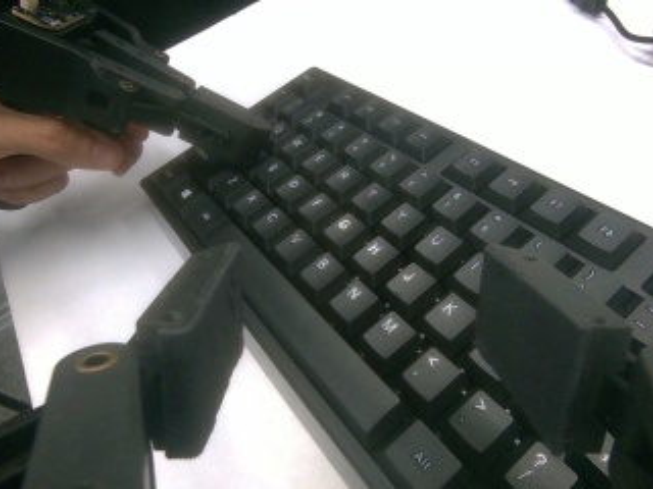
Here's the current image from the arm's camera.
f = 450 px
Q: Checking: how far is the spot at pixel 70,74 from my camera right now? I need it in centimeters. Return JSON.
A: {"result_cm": 17.4}
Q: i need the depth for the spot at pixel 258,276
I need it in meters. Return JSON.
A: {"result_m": 0.181}
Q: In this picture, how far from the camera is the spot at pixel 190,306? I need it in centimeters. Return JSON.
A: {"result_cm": 7.5}
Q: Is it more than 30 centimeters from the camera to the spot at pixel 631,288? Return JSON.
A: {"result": false}
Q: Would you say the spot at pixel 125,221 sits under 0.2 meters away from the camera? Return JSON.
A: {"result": false}
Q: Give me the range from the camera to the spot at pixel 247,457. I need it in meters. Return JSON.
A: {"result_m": 0.153}
